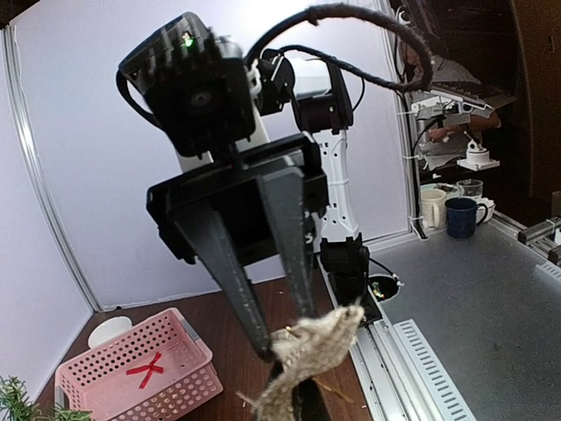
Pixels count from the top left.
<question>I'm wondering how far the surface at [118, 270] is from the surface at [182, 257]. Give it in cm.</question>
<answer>It comes to 76.1 cm.</answer>
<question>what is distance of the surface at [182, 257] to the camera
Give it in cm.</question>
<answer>Estimated at 17.2 cm.</answer>
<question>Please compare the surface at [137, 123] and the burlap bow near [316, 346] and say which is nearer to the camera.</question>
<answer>It's the burlap bow near [316, 346].</answer>
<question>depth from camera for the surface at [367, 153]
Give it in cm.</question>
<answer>The surface at [367, 153] sits about 71.9 cm away.</answer>
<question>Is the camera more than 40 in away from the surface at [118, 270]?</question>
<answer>no</answer>
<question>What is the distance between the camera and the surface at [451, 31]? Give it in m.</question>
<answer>Roughly 2.060 m.</answer>
